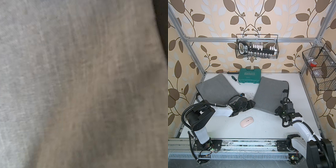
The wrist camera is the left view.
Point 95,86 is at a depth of 8.9 cm.
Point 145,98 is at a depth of 8.6 cm.
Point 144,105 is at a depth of 8.6 cm.
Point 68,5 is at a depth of 8.6 cm.
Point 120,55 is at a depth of 8.4 cm.
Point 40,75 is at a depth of 9.5 cm.
